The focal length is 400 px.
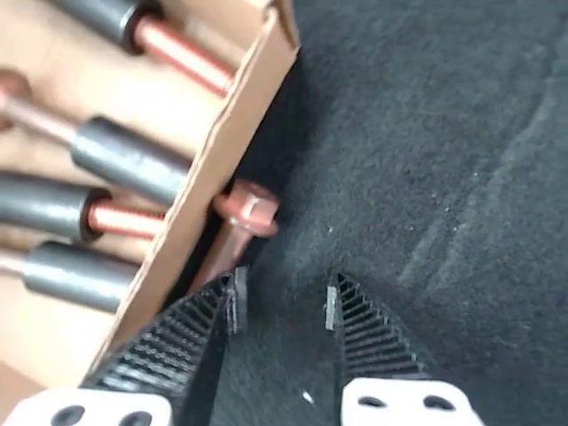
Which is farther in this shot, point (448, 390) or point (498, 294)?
point (498, 294)

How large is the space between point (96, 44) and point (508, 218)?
0.137 meters

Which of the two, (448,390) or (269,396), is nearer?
(448,390)

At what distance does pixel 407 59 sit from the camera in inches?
4.39

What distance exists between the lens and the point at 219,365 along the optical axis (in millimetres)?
105

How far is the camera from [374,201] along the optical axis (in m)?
0.121

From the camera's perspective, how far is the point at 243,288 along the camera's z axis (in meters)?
0.116

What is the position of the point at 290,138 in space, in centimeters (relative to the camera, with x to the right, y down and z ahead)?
(0.4, -2.1, 12.1)

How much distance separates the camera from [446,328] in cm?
12.1

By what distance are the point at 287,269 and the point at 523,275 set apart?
0.222 ft

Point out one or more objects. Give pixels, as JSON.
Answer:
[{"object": "loose copper bolt", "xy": [244, 214]}, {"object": "box wall", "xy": [232, 133]}]

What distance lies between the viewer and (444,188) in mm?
116

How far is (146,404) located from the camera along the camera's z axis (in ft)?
0.239

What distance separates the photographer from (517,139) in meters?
0.111

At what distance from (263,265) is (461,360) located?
0.066 m

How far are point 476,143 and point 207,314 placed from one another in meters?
0.086

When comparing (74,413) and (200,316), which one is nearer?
(74,413)

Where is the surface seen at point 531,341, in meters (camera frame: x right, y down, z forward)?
(0.074, 0.039, 0.118)
